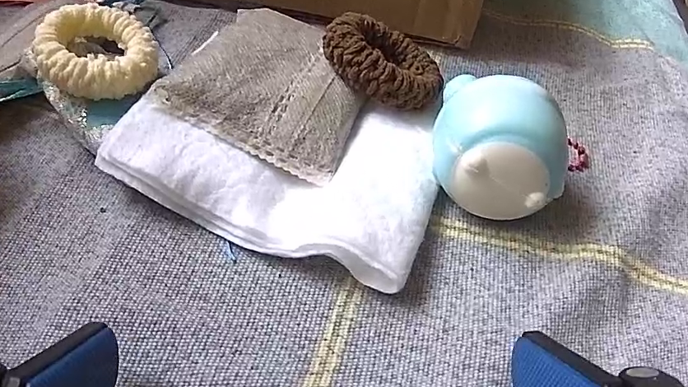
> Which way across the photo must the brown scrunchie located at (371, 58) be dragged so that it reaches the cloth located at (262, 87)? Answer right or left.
Left.
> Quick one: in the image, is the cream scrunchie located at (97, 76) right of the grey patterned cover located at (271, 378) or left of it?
Left.
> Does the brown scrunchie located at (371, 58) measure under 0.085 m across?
Yes.
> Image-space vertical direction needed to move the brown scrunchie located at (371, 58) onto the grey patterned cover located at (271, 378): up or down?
Down.
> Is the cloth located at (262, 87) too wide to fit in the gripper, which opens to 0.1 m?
No.
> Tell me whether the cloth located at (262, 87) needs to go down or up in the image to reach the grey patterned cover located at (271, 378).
Down.
